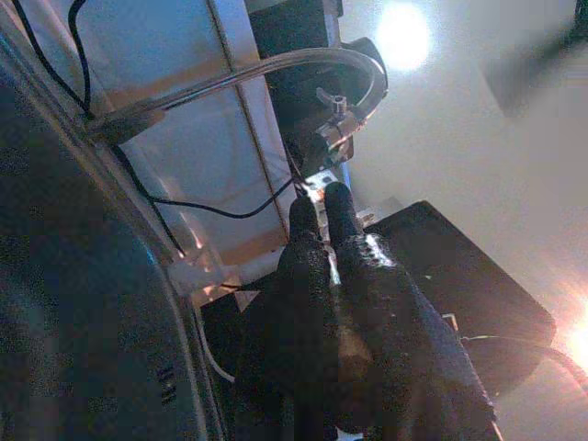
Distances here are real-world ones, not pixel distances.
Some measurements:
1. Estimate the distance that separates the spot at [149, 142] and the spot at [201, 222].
7.0 in
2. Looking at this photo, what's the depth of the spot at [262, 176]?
24.6 in
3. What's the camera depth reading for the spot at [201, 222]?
25.5 in
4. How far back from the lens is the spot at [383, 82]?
15.6 in
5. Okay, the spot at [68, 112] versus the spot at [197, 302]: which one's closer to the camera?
the spot at [68, 112]
